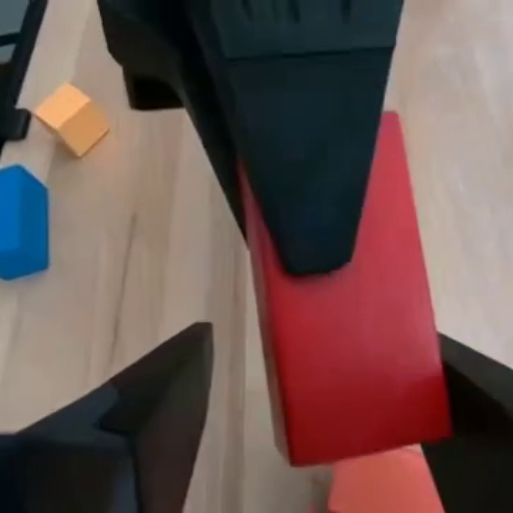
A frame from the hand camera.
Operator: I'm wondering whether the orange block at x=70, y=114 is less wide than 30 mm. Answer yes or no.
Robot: no
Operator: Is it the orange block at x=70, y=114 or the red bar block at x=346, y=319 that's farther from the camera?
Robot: the orange block
